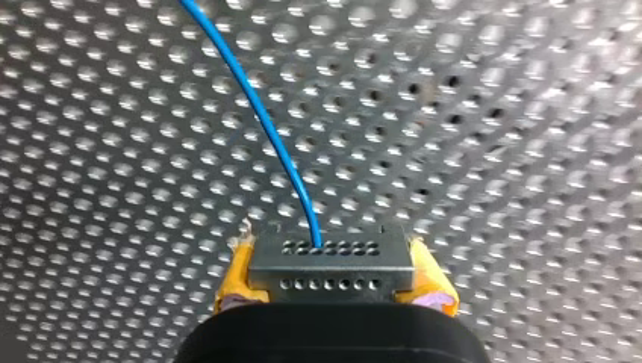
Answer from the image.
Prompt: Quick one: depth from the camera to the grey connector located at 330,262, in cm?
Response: Approximately 11.4 cm.

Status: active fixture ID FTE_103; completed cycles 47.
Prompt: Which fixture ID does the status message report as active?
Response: FTE_103

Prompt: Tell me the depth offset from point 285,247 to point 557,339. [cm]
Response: Close to 16.3 cm.

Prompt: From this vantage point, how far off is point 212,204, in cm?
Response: Roughly 28.9 cm from the viewpoint.

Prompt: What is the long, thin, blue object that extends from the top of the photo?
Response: It is a cable or wire.

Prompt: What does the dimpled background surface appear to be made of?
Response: Metal

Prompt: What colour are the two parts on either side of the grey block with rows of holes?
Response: Orange-yellow

